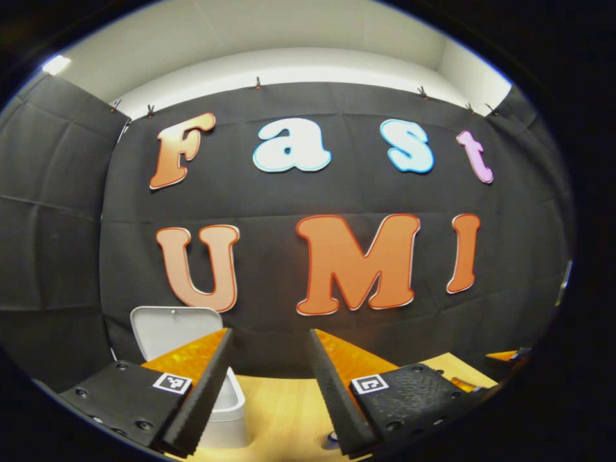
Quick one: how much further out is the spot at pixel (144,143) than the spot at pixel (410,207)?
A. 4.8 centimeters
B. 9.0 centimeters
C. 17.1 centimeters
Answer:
B
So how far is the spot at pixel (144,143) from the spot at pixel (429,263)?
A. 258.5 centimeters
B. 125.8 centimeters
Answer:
B
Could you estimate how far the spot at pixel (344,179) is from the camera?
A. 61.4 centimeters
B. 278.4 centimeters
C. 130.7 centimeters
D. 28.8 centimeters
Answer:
A
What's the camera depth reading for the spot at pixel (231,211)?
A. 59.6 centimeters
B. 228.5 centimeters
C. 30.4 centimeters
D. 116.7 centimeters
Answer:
A
